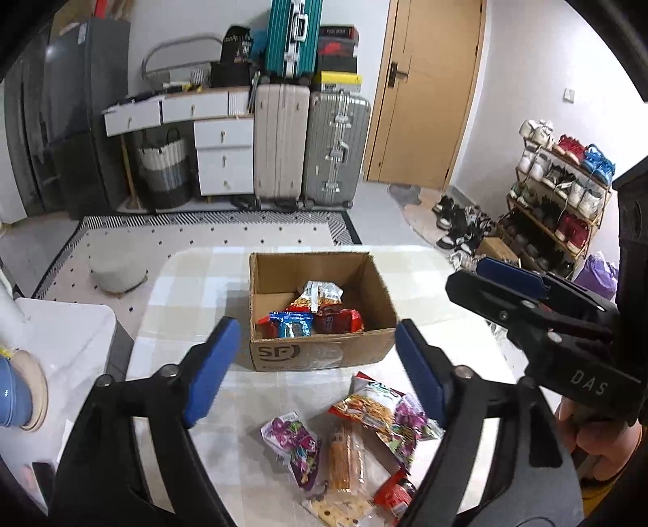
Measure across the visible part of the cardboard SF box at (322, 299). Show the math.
Actual size ≈ 20.4 cm
Edge pixels: (322, 252), (324, 368)
Size in the image = √((324 - 322)² + (368 - 252)²) = 116 px
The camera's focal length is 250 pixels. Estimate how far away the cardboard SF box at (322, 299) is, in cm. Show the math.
Distance from the camera = focal length × actual size / size in the image = 250 × 20.4 / 116 = 44.0 cm
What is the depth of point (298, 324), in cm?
38.5
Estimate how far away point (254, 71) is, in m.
1.204
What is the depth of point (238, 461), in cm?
25.3
